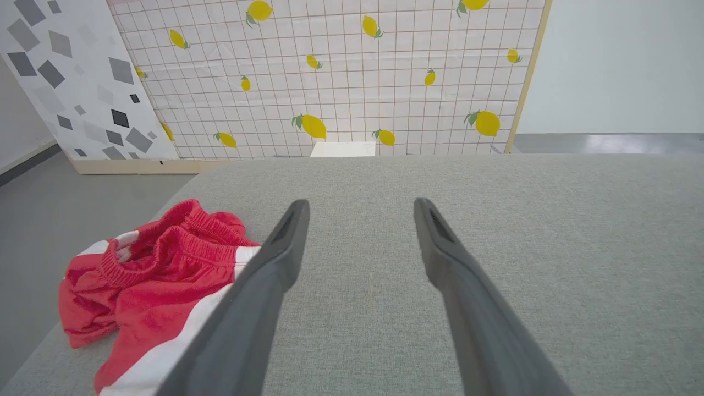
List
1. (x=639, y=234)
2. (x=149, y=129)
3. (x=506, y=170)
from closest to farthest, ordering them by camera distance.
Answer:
(x=639, y=234) < (x=506, y=170) < (x=149, y=129)

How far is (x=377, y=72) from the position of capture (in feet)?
2.712

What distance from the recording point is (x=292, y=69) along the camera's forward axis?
84.0 cm

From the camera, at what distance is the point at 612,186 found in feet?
1.113

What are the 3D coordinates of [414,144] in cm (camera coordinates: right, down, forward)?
(23.0, -15.2, 95.9)

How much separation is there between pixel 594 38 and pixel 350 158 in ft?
3.376

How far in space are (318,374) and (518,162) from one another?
39.3 cm

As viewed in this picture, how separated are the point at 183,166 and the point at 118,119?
0.281m

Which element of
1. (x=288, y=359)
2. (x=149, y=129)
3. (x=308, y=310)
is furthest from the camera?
(x=149, y=129)

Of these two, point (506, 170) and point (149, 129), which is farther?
point (149, 129)

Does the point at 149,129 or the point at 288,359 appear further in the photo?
the point at 149,129

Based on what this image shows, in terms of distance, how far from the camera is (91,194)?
1.097 metres

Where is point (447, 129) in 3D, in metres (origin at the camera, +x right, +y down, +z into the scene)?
(0.333, -0.198, 0.915)

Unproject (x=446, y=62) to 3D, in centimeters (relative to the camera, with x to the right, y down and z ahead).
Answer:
(28.5, -37.0, 79.3)

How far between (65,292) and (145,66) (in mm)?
921

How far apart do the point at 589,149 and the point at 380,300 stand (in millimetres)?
1247

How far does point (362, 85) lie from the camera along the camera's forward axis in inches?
33.55

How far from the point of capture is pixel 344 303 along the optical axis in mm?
236

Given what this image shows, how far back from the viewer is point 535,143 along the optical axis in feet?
3.517

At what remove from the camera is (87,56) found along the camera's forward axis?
0.854m

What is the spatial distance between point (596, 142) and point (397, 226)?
4.043ft

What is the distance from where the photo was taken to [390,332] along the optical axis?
0.212m

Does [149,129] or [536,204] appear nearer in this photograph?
[536,204]
